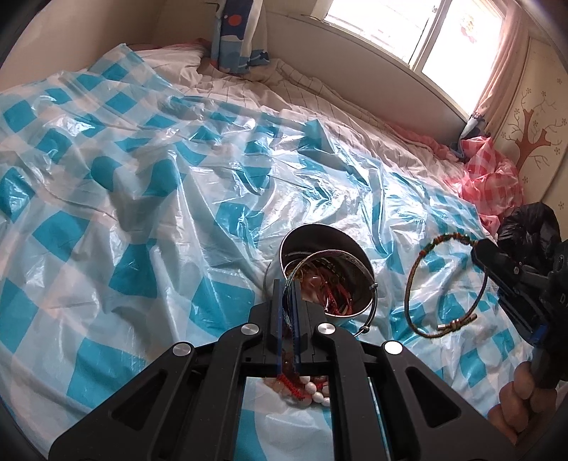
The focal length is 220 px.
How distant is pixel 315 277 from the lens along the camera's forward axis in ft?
0.688

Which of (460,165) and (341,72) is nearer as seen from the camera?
(341,72)

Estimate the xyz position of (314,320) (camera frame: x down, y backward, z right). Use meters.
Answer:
(0.038, -0.087, 0.014)

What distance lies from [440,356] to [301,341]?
0.226 metres

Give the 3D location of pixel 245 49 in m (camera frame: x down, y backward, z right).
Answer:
(-0.723, -0.642, -0.145)

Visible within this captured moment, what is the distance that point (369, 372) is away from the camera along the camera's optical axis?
0.212 ft

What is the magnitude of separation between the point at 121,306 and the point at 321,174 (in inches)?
14.78

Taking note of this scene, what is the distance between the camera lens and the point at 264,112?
52.0 cm

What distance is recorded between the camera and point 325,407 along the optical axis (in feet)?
0.407

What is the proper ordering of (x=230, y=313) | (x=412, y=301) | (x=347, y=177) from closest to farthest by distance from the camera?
(x=230, y=313)
(x=412, y=301)
(x=347, y=177)

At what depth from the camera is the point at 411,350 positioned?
0.590 ft

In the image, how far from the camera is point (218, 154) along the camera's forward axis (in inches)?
13.16

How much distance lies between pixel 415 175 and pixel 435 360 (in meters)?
0.733

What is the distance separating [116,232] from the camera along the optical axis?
17.6 cm

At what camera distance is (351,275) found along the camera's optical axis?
0.212 metres

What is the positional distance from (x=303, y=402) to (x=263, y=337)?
98 mm

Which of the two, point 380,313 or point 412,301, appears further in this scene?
point 412,301

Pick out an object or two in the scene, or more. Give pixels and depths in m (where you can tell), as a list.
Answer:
- blue-checked plastic sheet (141, 198): 0.199 m
- black bag (529, 227)
- pillow (238, 38)
- window (408, 25)
- thin silver bangle (340, 255)
